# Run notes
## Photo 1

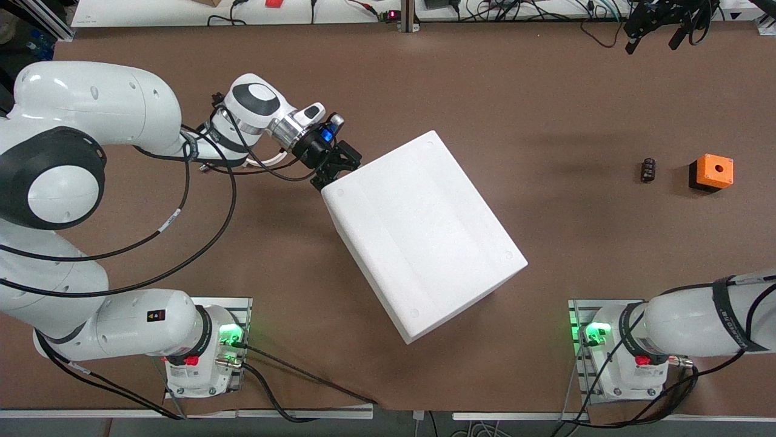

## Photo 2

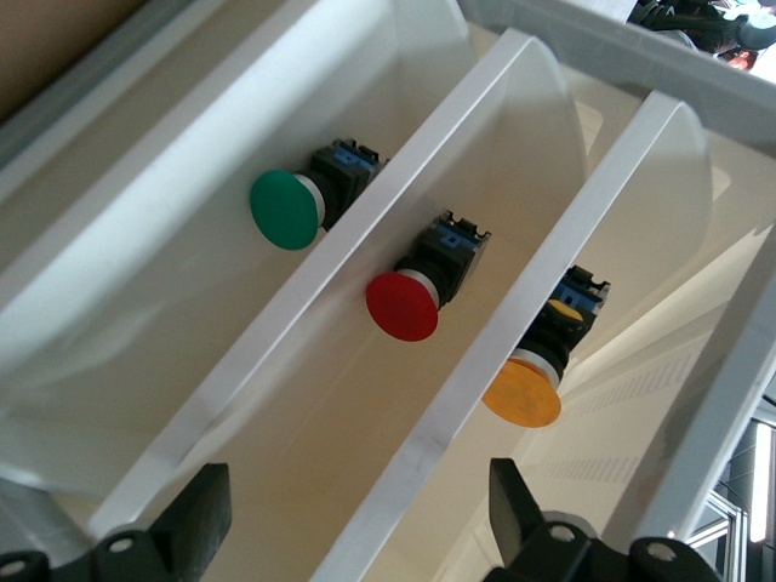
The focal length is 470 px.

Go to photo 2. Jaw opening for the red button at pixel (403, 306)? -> 0.040 meters
